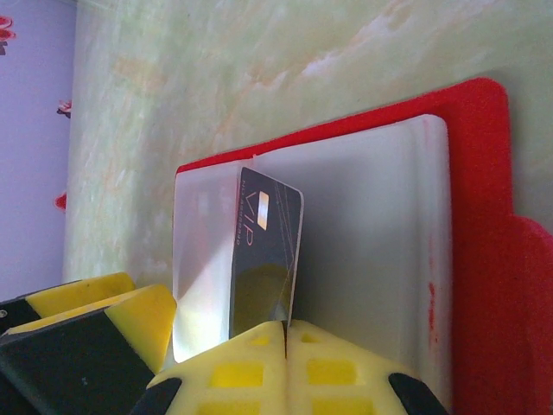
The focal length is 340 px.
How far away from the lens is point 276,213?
0.102 metres

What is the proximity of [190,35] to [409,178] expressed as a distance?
17.4 cm

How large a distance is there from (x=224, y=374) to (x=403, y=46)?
0.307 feet

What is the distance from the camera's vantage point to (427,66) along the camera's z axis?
85 millimetres

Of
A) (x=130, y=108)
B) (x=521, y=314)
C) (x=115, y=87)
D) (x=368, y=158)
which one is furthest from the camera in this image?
(x=115, y=87)

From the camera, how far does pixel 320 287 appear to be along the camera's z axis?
103 millimetres

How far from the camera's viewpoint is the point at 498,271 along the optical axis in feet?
0.227

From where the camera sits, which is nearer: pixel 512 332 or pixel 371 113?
pixel 512 332

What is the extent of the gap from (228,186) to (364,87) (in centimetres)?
6.7

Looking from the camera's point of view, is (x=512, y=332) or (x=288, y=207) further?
(x=288, y=207)

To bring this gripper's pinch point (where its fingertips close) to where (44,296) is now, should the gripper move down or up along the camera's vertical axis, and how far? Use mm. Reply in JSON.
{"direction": "down", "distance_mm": 20}

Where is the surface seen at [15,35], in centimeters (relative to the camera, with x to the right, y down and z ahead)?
(-46.3, -30.3, 58.5)

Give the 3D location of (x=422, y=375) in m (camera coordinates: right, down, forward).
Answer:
(0.034, 0.039, 0.078)

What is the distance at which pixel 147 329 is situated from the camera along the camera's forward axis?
0.140 m

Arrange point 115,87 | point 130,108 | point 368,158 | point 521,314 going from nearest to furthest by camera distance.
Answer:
point 521,314, point 368,158, point 130,108, point 115,87

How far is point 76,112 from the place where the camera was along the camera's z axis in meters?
0.507

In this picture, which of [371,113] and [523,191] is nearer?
[523,191]

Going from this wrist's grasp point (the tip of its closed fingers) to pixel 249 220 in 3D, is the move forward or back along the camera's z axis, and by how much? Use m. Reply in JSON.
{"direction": "forward", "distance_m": 0.023}

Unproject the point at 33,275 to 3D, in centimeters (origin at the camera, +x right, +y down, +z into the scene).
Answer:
(-41.0, 11.2, 55.5)

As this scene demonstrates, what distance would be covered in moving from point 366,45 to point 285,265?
0.070 m

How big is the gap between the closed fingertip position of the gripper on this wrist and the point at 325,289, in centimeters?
1.9

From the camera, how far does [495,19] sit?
0.242 ft

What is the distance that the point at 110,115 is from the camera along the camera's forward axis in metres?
0.338

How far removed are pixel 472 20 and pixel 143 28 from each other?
0.273m

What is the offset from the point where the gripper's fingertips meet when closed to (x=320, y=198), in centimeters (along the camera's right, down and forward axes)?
(1.1, -3.9, 1.3)

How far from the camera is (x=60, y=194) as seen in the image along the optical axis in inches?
23.46

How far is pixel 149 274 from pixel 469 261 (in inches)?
7.93
